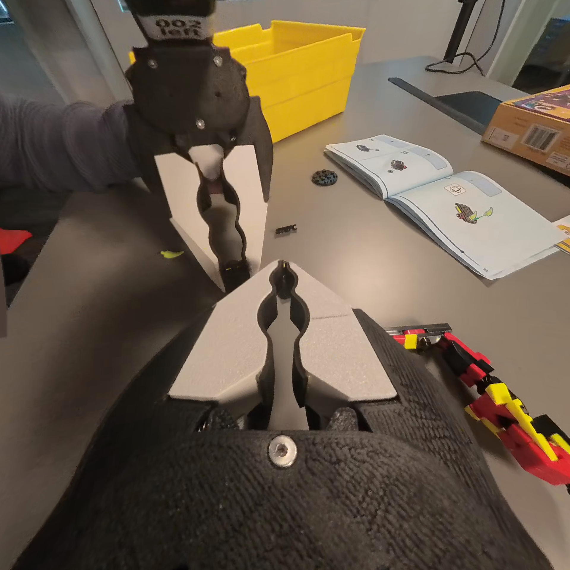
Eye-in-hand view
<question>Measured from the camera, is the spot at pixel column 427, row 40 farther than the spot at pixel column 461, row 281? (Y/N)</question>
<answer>Y</answer>
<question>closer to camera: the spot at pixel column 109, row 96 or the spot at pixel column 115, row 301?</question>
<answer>The spot at pixel column 115, row 301</answer>
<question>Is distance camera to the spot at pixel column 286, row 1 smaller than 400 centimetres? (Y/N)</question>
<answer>Y</answer>
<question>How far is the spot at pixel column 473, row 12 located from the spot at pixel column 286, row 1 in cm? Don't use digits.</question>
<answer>One hundred eighty-four centimetres</answer>
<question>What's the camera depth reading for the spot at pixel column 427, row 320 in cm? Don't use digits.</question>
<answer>Eighteen centimetres</answer>
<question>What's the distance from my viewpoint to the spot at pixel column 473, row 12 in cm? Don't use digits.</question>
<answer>Two hundred twenty-eight centimetres</answer>
